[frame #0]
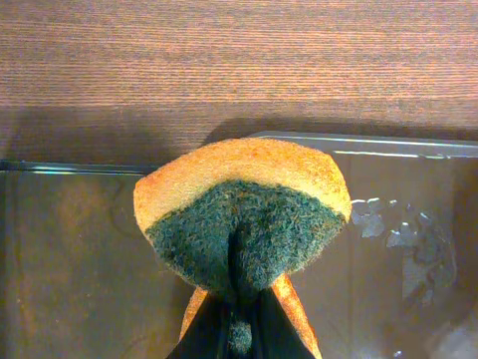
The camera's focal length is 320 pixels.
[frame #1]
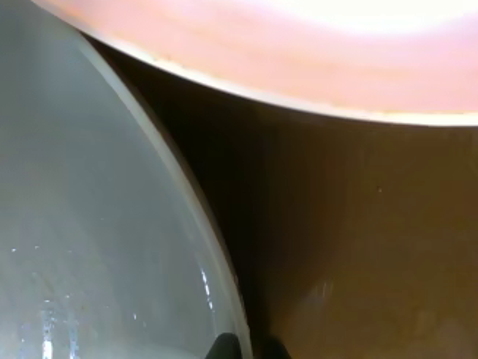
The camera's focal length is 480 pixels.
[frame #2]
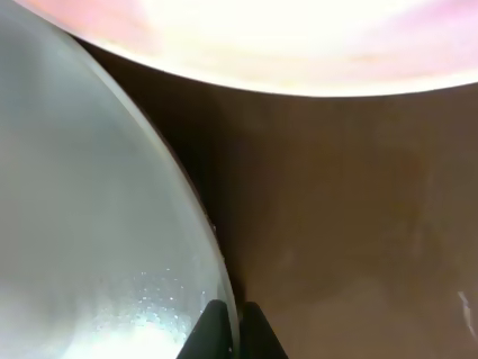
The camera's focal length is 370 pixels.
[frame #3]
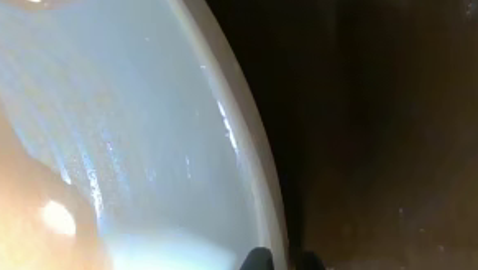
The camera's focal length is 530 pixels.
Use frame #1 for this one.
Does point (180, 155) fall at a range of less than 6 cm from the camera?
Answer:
no
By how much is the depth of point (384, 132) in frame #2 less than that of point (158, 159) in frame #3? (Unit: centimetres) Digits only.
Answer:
2.6
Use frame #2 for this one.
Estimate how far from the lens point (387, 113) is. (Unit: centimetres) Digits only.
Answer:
8.0
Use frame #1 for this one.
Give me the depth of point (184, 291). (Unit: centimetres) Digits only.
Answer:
10.3
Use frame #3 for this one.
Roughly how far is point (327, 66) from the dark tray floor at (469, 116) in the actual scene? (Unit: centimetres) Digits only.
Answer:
2.4
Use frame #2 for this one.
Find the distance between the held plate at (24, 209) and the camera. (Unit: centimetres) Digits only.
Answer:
10.4
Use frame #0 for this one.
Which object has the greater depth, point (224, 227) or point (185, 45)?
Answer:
point (185, 45)
